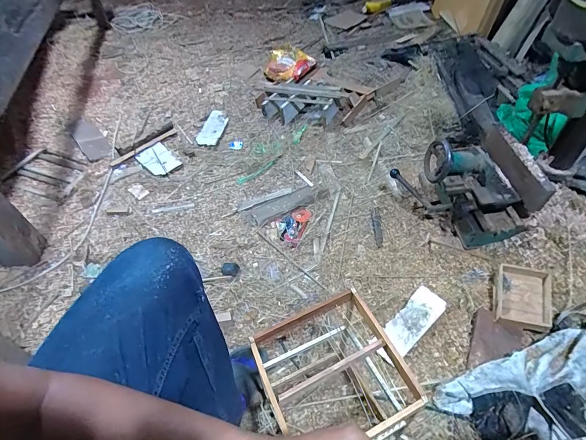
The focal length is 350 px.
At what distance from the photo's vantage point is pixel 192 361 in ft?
1.804

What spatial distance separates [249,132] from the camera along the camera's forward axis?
5.226 ft

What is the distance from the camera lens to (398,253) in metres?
1.091

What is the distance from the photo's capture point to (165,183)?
136.9cm

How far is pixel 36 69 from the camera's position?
1.731m

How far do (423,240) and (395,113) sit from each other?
0.774 metres

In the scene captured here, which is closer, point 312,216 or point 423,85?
point 312,216

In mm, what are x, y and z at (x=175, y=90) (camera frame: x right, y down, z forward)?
(-589, -646, 1807)

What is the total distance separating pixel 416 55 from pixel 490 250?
1.265 m

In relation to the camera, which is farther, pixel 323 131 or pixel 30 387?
pixel 323 131

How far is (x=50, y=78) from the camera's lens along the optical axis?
1.749m

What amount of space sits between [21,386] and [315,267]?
0.844m

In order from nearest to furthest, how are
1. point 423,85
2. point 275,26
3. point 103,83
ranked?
1. point 423,85
2. point 103,83
3. point 275,26

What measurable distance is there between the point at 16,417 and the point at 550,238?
1145 millimetres

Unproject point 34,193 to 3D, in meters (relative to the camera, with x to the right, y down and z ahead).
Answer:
(-0.942, -0.096, 1.298)

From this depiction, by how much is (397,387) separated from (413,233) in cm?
47.9

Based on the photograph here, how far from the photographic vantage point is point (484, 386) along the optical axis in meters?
0.775

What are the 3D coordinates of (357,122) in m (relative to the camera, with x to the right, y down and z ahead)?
(0.287, -0.430, 1.585)

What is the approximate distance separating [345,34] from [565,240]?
1.851 metres

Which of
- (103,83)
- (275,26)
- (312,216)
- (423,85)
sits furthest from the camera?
(275,26)

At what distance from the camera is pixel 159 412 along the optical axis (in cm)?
33.9

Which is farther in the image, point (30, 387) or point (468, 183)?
point (468, 183)

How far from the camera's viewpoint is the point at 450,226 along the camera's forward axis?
1097 mm
